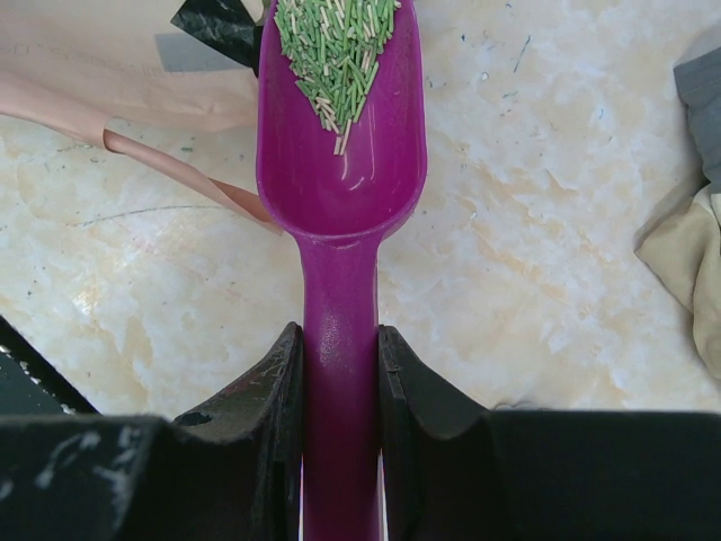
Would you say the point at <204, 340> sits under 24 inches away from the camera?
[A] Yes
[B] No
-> A
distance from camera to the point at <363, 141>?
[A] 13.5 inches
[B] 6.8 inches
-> B
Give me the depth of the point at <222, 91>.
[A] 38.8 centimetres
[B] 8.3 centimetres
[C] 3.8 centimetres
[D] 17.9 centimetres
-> D
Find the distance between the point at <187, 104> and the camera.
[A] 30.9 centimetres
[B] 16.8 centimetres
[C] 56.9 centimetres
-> B
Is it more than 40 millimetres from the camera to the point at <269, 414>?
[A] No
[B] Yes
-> B
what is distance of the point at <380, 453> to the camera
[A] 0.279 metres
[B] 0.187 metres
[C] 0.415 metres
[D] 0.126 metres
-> D
